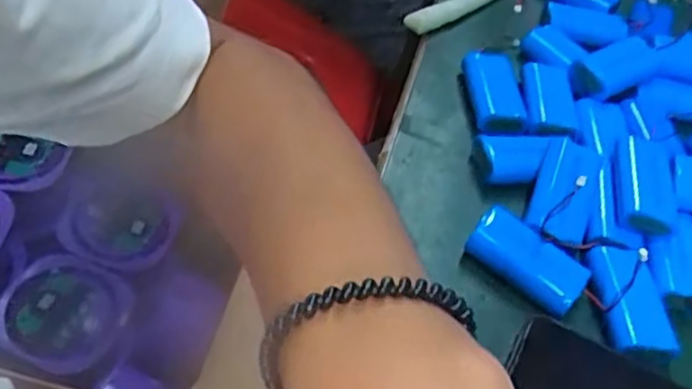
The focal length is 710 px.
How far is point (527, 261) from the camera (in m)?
0.39
